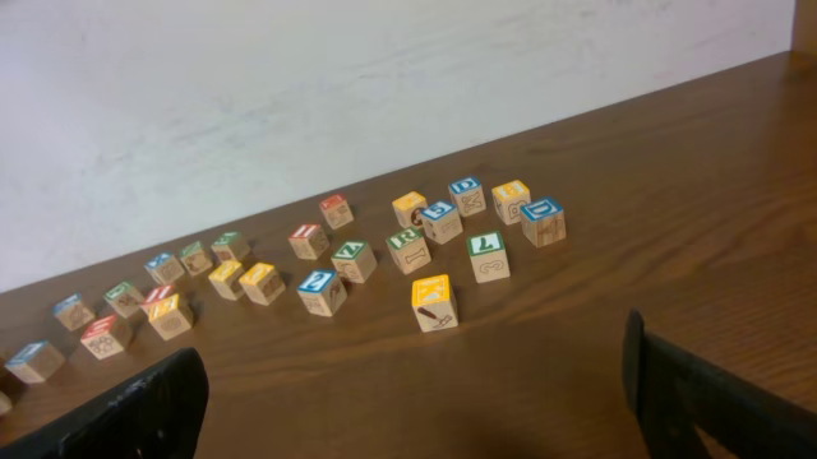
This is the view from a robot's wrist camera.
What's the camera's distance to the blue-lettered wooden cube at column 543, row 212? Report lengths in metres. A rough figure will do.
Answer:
0.37 m
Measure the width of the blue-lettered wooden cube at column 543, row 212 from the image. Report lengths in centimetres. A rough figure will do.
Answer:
4 cm
